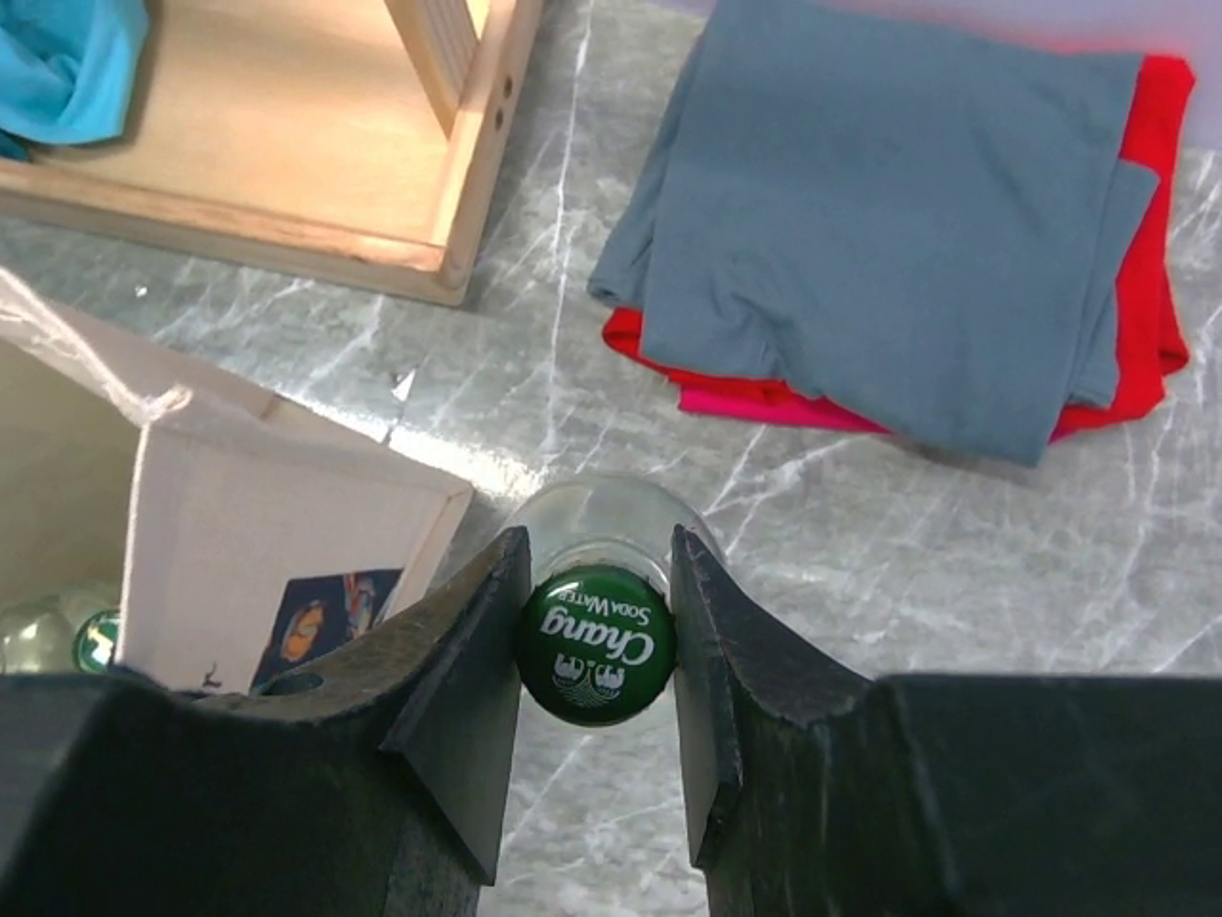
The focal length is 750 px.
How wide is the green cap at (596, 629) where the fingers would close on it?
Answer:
26 millimeters
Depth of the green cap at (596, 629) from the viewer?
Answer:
124 millimeters
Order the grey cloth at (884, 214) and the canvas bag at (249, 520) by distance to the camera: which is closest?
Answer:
the canvas bag
